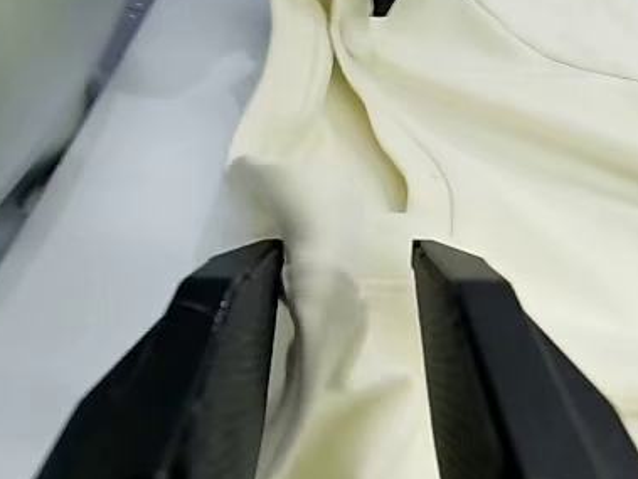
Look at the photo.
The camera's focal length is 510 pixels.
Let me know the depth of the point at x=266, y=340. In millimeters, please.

~97 mm

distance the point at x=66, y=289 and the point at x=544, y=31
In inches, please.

~8.2 in

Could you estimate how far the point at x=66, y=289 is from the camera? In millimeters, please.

~146 mm

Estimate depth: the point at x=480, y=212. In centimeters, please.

~16.8 cm

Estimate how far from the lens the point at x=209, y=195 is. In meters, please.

~0.162 m

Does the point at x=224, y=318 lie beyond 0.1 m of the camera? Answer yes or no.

no

